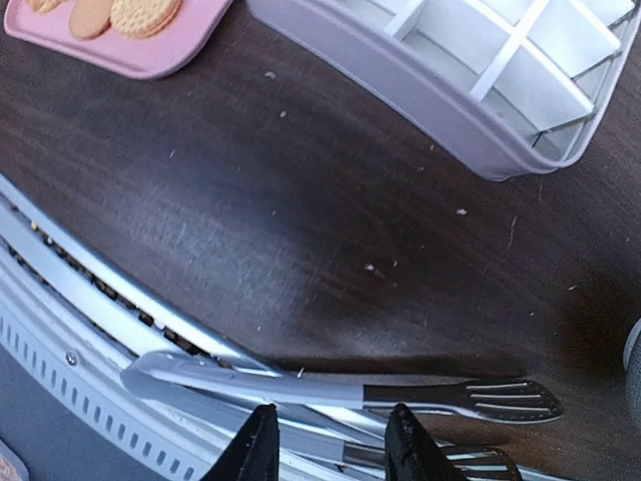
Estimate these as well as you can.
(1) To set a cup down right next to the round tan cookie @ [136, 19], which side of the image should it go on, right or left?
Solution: Left
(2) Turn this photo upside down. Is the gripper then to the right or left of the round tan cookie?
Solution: Left
